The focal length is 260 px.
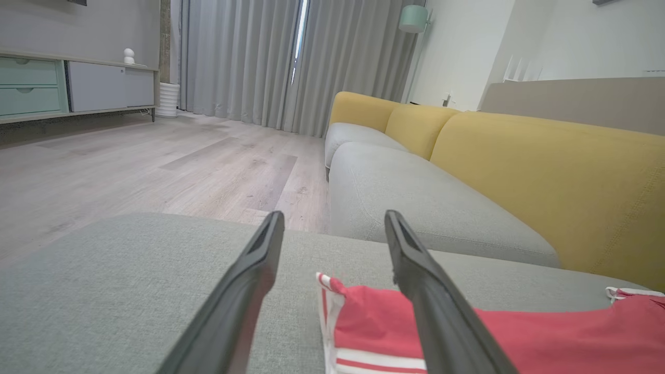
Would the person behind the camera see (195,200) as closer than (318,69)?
Yes

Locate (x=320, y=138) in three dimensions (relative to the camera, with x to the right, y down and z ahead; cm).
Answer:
(-17.4, -69.2, 363.1)

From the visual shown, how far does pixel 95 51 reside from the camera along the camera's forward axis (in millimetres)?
2018

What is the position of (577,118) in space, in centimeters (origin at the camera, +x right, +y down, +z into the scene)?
(102.2, -28.8, 103.1)

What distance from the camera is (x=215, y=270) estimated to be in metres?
0.269

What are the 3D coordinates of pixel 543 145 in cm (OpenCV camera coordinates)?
(69.6, -13.8, 82.4)

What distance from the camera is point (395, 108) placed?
103.46 inches

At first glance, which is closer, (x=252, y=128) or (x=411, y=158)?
(x=411, y=158)

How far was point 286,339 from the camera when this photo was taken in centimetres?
20.4

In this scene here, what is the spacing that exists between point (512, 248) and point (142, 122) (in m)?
2.939

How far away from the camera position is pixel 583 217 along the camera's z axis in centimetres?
64.2

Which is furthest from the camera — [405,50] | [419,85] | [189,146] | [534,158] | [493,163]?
[405,50]

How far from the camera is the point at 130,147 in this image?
5.437 ft

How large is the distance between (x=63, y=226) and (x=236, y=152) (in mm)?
1343

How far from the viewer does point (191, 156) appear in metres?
1.741

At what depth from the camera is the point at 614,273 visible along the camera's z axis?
0.583 meters

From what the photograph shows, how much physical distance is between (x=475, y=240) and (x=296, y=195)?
3.413 ft

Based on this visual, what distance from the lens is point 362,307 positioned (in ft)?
0.672

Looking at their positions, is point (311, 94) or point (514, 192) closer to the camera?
point (514, 192)

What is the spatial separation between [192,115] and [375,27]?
8.390 ft

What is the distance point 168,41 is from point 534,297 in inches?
136.38

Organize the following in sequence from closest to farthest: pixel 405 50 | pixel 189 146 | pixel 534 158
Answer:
pixel 534 158 → pixel 189 146 → pixel 405 50

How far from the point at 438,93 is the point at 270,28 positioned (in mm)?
2229
